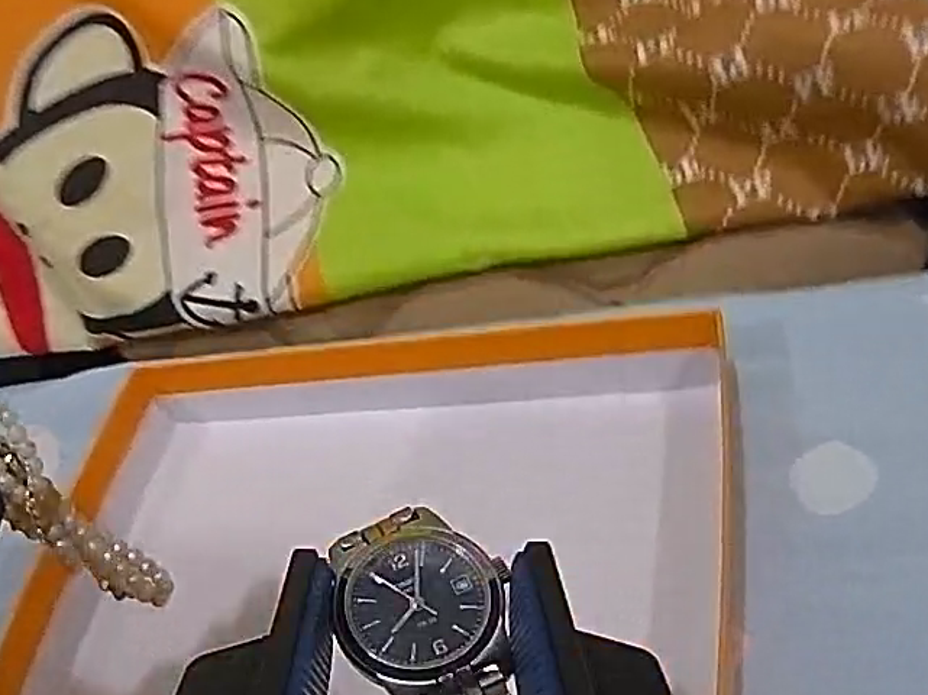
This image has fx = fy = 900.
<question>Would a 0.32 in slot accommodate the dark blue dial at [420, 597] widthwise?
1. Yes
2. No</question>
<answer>2</answer>
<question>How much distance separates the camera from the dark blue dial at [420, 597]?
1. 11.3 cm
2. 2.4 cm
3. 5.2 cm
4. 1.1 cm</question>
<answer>1</answer>
